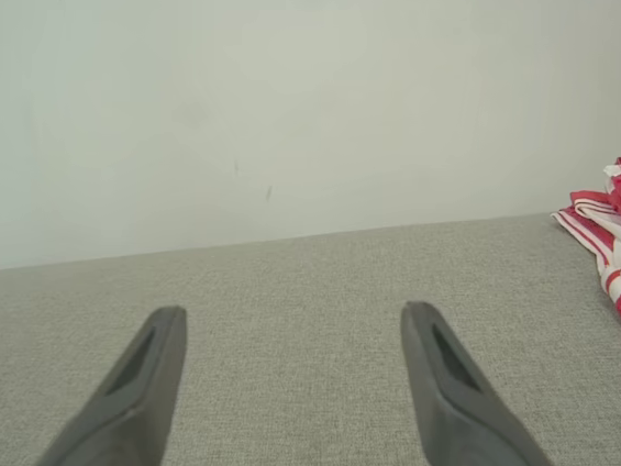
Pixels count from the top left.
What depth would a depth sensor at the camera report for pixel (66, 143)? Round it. about 67cm
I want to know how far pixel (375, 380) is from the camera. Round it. about 28cm
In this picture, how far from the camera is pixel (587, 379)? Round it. about 26cm
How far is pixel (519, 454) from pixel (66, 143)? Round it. about 69cm
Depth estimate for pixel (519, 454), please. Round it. about 7cm
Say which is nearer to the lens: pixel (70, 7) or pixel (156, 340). pixel (156, 340)
